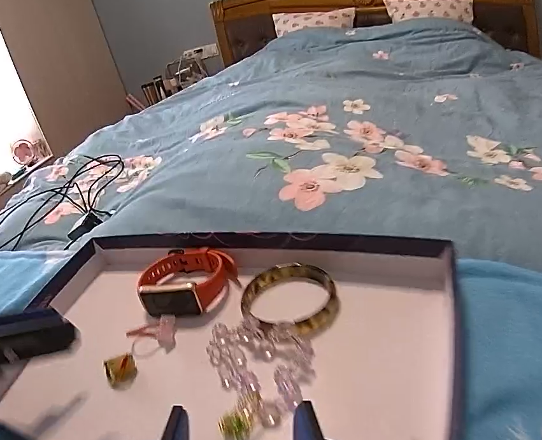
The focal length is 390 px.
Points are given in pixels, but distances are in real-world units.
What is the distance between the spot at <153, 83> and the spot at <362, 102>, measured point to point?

75 in

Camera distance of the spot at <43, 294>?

11 in

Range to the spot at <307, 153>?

23 in

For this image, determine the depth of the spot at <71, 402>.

8 in

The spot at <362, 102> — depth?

33 in

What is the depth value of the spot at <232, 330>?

9 in

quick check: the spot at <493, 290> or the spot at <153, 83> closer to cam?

the spot at <493, 290>

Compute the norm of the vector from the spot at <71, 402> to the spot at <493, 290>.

11 in

